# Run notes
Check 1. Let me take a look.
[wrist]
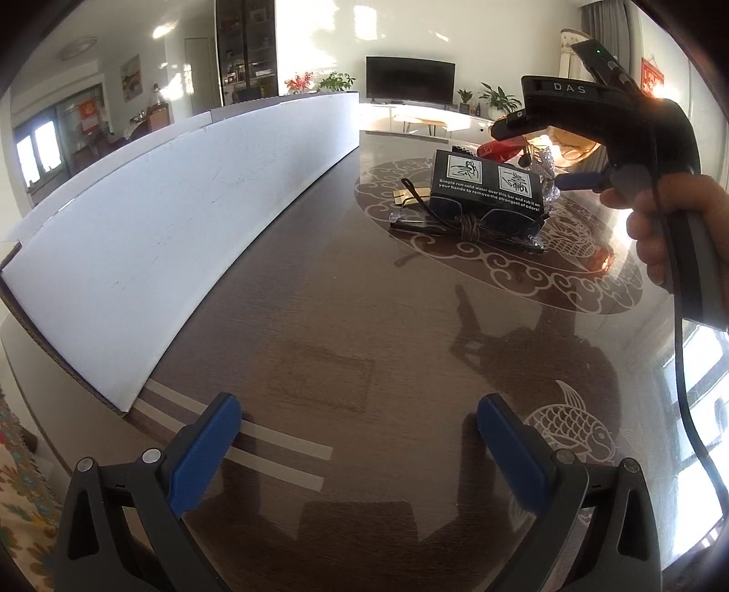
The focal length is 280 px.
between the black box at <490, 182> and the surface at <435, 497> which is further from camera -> The black box at <490, 182>
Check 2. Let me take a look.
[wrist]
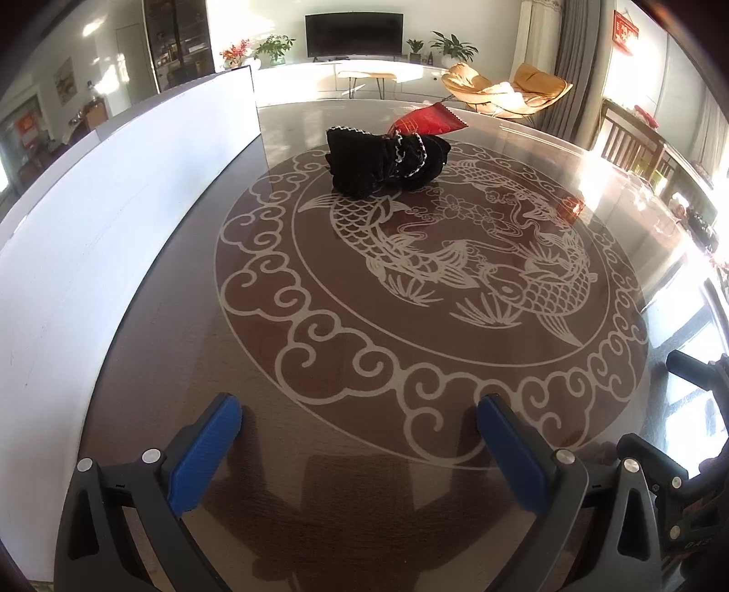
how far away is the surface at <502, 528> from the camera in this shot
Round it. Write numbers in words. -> Eight centimetres
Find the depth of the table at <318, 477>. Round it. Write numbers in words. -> Ten centimetres
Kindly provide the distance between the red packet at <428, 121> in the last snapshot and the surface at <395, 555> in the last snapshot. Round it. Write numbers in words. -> Twenty-nine centimetres
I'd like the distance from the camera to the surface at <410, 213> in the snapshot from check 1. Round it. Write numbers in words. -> Twenty-four centimetres
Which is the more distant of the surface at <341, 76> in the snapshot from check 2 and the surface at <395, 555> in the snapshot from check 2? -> The surface at <341, 76> in the snapshot from check 2
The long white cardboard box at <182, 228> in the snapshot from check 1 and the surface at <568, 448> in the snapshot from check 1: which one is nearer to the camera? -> The surface at <568, 448> in the snapshot from check 1
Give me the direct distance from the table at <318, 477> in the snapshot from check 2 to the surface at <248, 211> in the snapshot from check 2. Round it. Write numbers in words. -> Eighteen centimetres
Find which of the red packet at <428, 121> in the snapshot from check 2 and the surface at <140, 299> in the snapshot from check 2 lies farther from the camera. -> The red packet at <428, 121> in the snapshot from check 2
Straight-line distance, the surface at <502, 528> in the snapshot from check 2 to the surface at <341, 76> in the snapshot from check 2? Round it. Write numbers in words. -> Two hundred seventy-five centimetres
